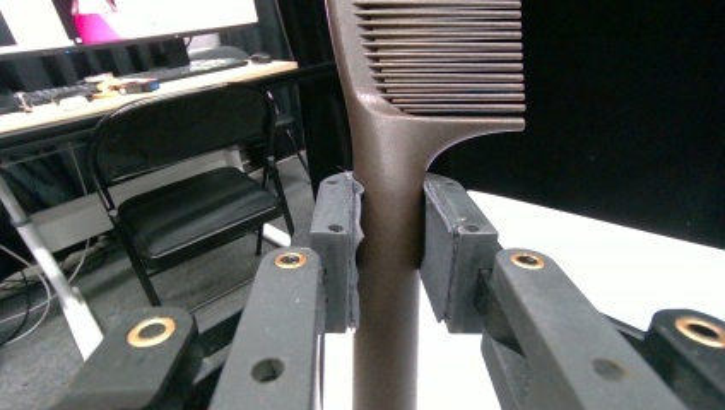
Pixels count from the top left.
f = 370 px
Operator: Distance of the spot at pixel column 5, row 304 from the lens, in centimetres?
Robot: 138.3 cm
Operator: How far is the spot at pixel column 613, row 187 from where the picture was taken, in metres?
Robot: 0.686 m
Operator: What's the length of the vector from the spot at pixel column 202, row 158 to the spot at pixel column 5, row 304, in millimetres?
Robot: 897 mm
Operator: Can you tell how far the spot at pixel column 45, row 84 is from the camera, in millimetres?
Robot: 1406 mm
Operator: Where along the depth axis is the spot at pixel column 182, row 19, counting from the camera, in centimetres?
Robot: 131.1 cm
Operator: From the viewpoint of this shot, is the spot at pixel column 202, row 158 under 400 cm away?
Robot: yes
